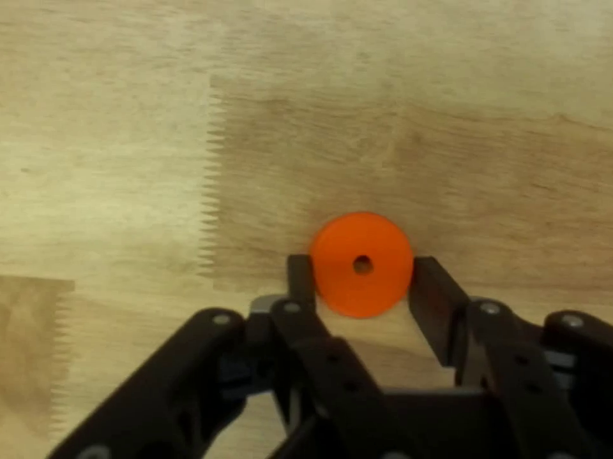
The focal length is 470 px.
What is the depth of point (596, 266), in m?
0.18
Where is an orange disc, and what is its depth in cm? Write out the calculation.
Position in the image: (361, 252)
Endpoints: (353, 213), (374, 315)
Span in pixels = sqrt((374 - 353)^2 + (315 - 213)^2) = 104 px
Real span ≈ 3.6 cm
Distance = focal length * real span / span in pixels = 470 * 3.6 / 104 = 16.3 cm
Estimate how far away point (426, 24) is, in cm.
16.8
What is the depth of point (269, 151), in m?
0.17
